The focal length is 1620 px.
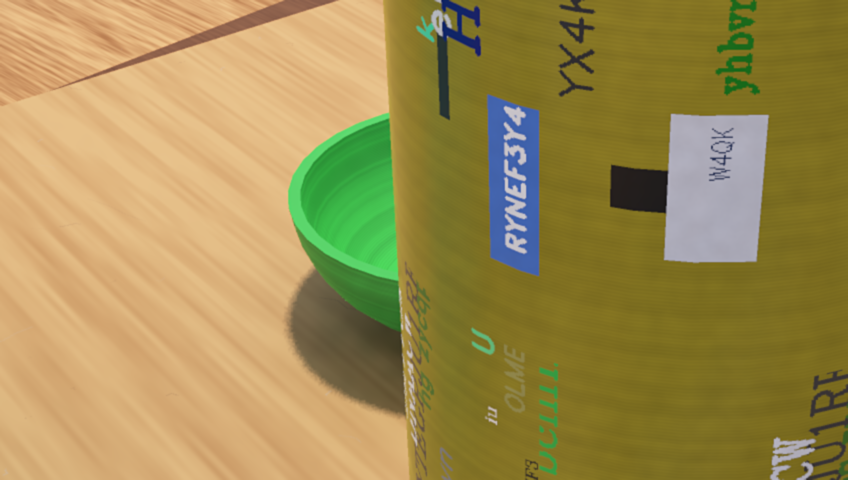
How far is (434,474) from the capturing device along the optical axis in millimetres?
250

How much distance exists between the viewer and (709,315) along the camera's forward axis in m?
0.205

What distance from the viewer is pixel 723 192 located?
0.195 m

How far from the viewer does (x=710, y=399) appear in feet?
0.695

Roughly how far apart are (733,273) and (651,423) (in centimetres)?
2.6

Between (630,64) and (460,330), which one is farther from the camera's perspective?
(460,330)

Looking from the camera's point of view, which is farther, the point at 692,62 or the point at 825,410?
the point at 825,410

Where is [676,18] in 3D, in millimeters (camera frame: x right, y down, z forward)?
(29, -25, 184)

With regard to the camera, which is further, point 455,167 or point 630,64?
point 455,167

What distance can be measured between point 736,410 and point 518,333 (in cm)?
3.0

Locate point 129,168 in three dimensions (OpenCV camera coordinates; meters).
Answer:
(-0.085, -0.021, 0.467)

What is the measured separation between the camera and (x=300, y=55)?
1.730ft

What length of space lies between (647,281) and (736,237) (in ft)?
0.042

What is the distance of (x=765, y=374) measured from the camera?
8.26 inches

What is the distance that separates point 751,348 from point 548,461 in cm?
3.5

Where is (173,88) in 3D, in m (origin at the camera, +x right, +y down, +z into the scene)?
(-0.079, -0.048, 0.510)

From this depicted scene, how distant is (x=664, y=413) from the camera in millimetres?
214

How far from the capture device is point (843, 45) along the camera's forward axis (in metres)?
0.186

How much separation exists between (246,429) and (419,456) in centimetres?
11.4

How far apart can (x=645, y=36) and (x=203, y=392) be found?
0.211 m

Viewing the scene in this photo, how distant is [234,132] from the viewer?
0.483m
